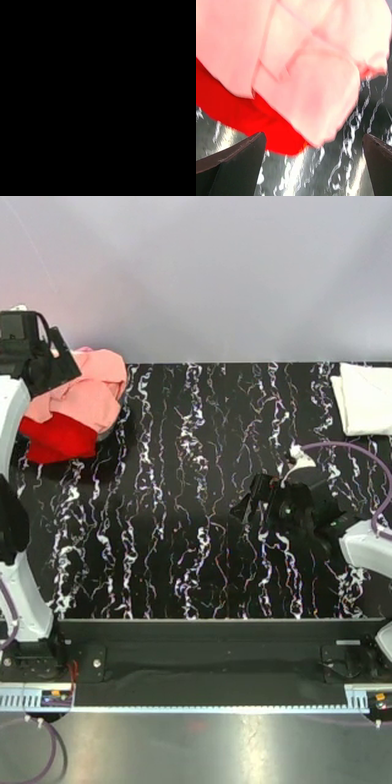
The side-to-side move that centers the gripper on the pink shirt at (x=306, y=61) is 1cm left.
